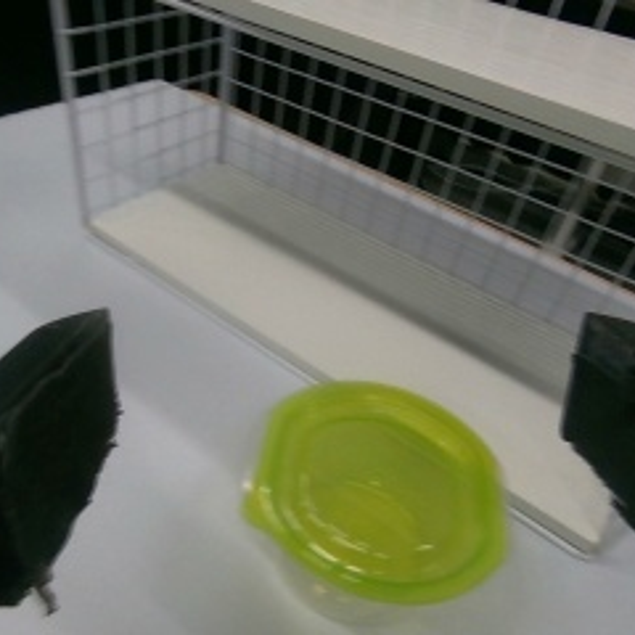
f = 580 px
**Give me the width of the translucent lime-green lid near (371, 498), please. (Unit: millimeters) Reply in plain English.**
A grasp on the translucent lime-green lid near (371, 498) requires a jaw opening of about 103 millimeters.

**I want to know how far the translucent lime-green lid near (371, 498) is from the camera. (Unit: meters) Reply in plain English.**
The z-distance from the camera to the translucent lime-green lid near (371, 498) is 0.245 meters.

